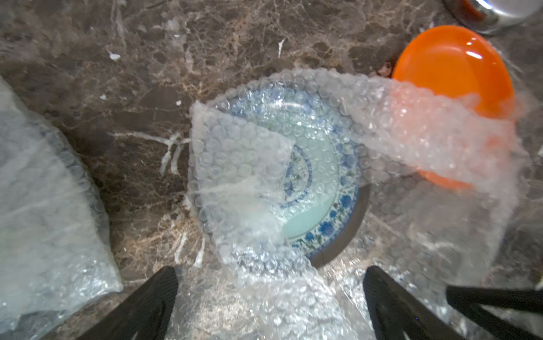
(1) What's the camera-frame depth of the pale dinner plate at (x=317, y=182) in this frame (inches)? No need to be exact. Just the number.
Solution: 7
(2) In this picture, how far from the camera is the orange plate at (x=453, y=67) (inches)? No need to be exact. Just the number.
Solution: 8
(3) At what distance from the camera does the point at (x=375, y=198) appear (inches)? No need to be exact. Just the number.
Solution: 7
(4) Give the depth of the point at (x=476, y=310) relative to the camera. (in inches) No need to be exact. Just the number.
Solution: 5
